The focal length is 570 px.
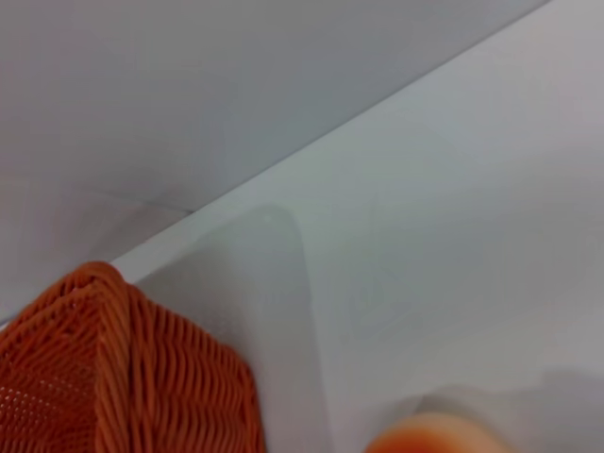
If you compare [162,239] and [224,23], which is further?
[162,239]

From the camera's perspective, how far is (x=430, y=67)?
25.2cm

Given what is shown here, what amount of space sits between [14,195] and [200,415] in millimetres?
167

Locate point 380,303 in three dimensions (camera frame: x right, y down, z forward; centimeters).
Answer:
(3.1, 3.3, 24.8)

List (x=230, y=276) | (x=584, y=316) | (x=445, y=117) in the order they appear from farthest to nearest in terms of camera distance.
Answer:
(x=230, y=276) → (x=445, y=117) → (x=584, y=316)

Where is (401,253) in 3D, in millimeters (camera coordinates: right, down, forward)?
(40, 11, 245)

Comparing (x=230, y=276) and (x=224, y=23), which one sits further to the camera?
(x=230, y=276)

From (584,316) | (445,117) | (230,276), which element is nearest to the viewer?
(584,316)

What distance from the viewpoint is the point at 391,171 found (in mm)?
258

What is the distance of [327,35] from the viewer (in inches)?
8.79

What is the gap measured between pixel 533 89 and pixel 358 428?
15.4 cm

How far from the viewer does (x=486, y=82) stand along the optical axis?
0.233m

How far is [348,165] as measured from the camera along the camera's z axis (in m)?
0.278

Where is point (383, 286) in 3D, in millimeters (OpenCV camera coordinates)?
(33, 26, 248)

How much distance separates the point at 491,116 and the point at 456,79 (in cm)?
2.6

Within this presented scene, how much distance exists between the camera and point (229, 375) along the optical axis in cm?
27.1

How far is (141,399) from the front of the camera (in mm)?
215

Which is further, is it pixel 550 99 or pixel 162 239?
pixel 162 239

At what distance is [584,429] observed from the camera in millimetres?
182

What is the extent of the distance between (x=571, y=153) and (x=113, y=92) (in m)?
0.180

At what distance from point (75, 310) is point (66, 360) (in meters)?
0.072

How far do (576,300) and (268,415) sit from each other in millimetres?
157

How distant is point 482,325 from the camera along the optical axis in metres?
0.213
